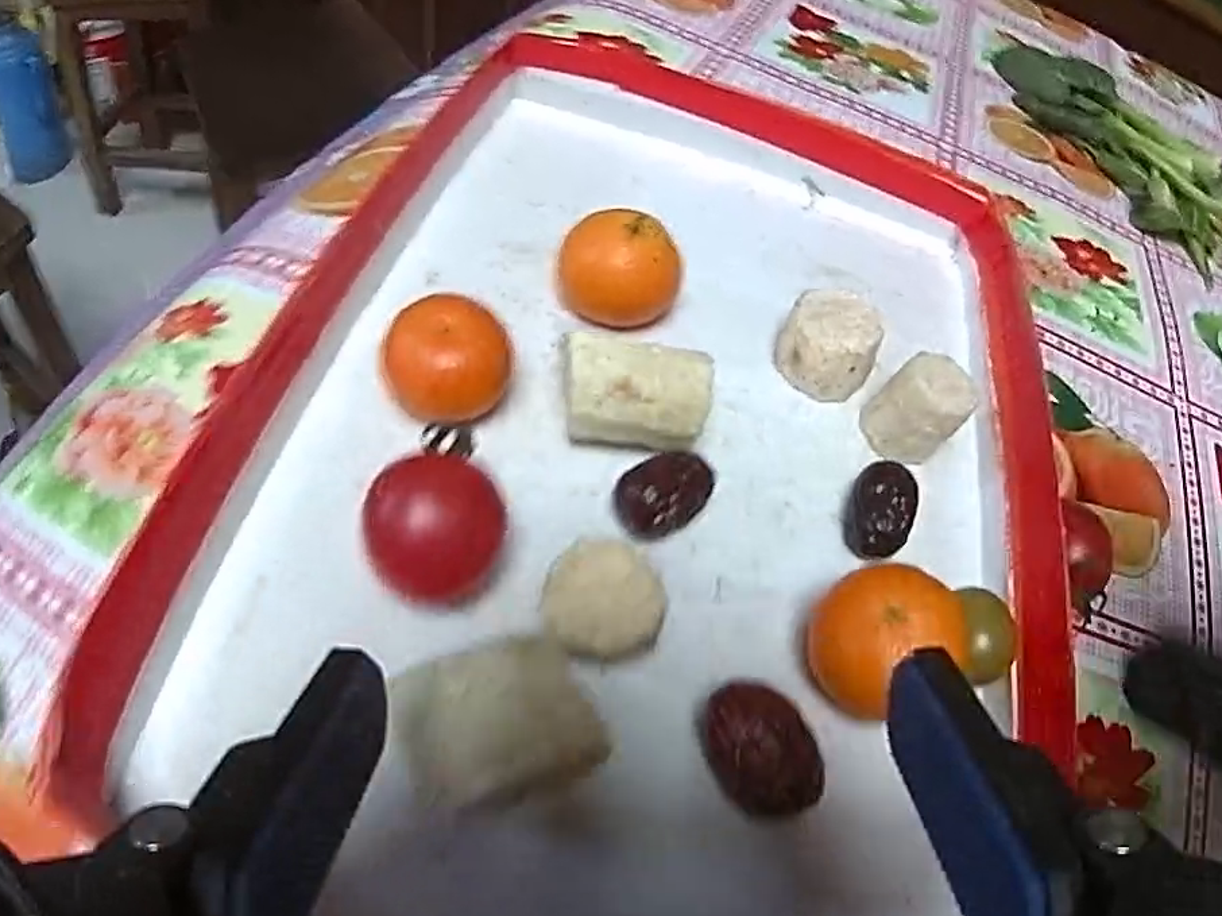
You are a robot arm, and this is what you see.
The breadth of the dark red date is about 2.2 centimetres.
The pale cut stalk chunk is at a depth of 13.7 centimetres.
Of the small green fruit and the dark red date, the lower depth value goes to the dark red date.
